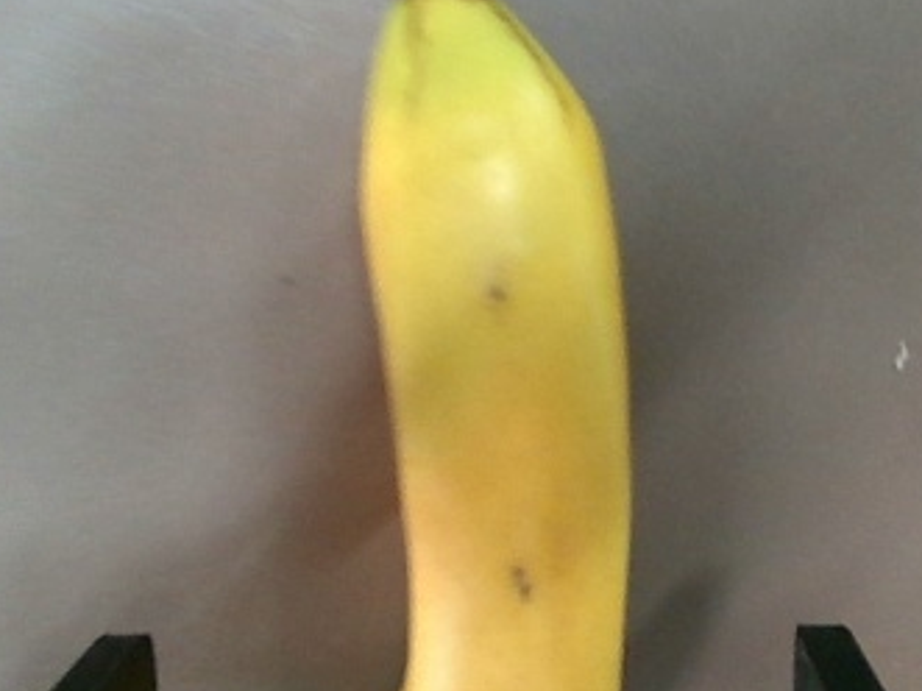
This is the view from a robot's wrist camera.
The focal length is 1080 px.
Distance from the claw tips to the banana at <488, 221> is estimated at 3 inches.
